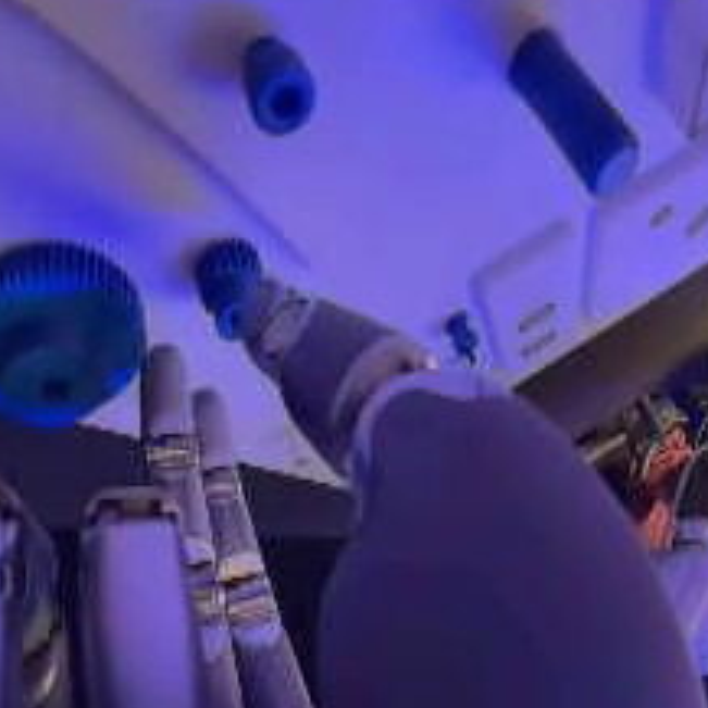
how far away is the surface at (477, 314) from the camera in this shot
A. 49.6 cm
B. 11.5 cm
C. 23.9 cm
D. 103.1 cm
C
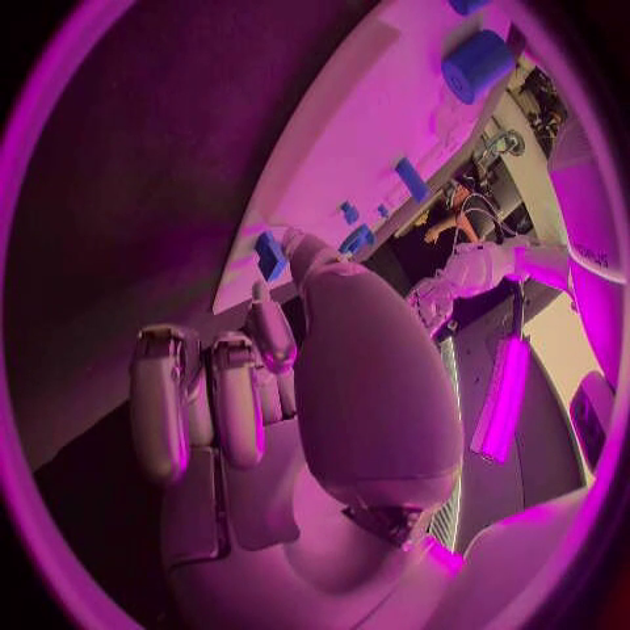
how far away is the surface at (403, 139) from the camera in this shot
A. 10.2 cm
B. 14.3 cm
A
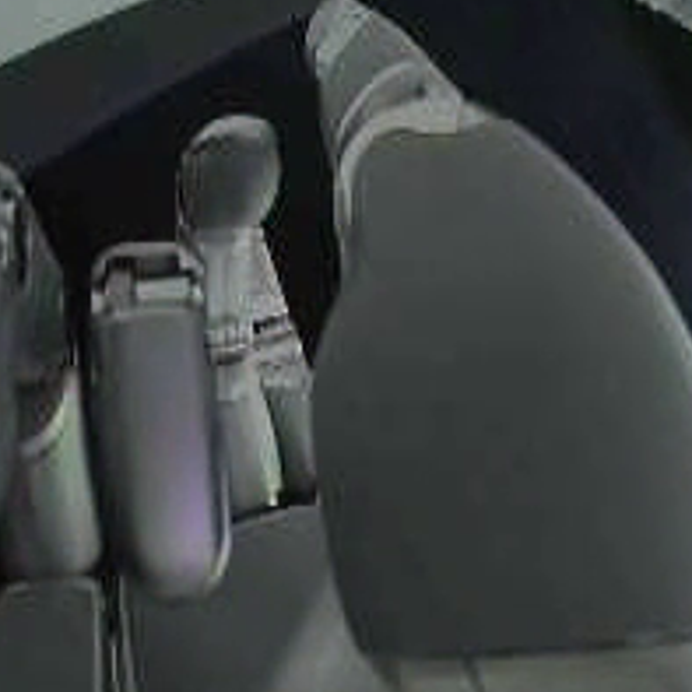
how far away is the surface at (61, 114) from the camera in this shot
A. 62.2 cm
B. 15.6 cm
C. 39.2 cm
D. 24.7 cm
D
